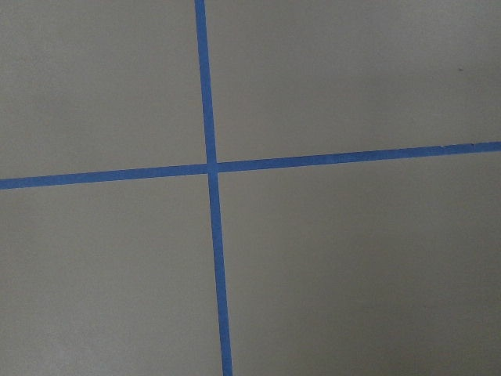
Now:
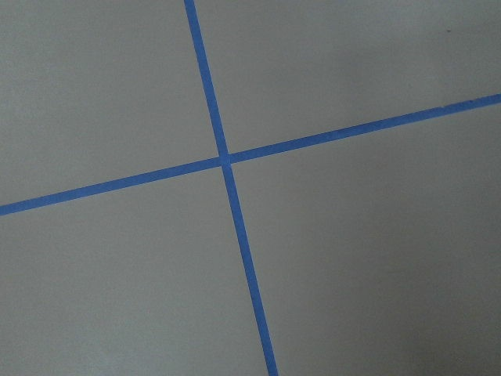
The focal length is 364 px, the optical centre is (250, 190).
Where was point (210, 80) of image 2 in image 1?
[209, 84]
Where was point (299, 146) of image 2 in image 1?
[290, 164]
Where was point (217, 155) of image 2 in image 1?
[205, 162]
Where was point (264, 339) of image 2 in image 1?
[226, 356]
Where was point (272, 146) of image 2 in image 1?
[263, 161]
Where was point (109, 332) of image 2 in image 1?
[70, 325]
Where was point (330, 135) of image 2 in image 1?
[323, 158]
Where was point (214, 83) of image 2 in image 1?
[213, 88]
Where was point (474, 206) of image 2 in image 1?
[459, 252]
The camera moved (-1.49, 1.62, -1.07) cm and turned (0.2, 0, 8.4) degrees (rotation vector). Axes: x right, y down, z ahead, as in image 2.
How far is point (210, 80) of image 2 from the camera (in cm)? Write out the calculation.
In image 1: (209, 84)
Lens distortion: small
With the camera's turn undone = (209, 84) rotated by (-0.2, 0, -8.4) degrees = (194, 92)
Disparity in x = 194 - 210 = -16 px
Pixels from centre = 194 - 250 = -56 px
Depth = (focal length · move right - pixels from centre · move ahead) / disparity = (364 · (-1.49) - (-56) · (-1.07)) / (-16) = (-542.36 - 59.92) / (-16) = -602.28 / (-16) = 37.6 cm
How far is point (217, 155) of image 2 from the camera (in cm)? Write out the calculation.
In image 1: (205, 162)
Lens distortion: small
With the camera's turn undone = (205, 162) rotated by (-0.2, 0, -8.4) degrees = (201, 170)
Disparity in x = 201 - 217 = -16 px
Pixels from centre = 201 - 250 = -49 px
Depth = (focal length · move right - pixels from centre · move ahead) / disparity = (364 · (-1.49) - (-49) · (-1.07)) / (-16) = (-542.36 - 52.43) / (-16) = -594.79 / (-16) = 37.2 cm
